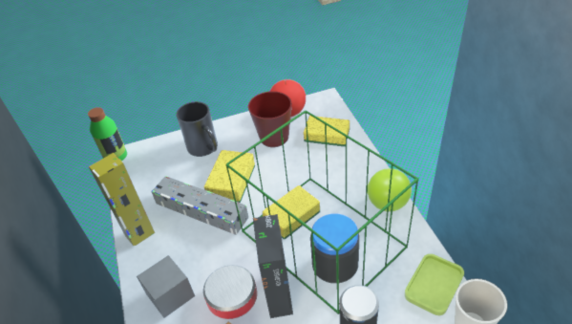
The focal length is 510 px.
Input: Work out how far the can at pixel (230, 291) is from the camera's viewpoint.
Output: Roughly 31.6 inches from the viewpoint.
Input: Measured from the camera, is the jar at pixel (327, 256) farther than the point at (74, 211)? Write 1 for yes and 0 for no.
Output: 0
Input: Farther one, the box at pixel (272, 266) or the point at (167, 121)?
Output: Farther: the point at (167, 121)
Input: Depth-wise, how much farther is the point at (263, 75) than the point at (86, 258)?
Output: 56.7 inches more distance.
